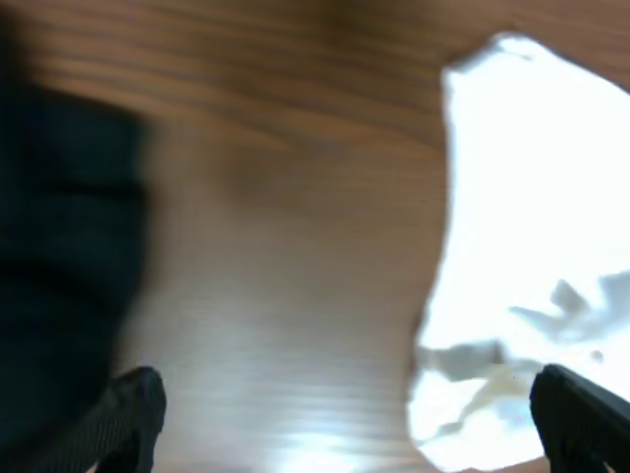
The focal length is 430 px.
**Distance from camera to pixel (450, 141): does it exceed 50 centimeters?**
no

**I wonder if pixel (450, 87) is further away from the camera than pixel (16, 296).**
yes

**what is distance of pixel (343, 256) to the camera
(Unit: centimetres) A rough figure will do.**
24 centimeters

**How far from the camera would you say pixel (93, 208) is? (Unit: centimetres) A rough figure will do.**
21 centimeters

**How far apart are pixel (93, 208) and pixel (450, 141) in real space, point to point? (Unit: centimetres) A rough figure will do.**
19 centimeters

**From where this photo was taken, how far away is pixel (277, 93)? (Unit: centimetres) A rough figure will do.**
23 centimeters

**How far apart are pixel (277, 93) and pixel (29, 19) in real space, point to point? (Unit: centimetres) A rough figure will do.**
13 centimeters

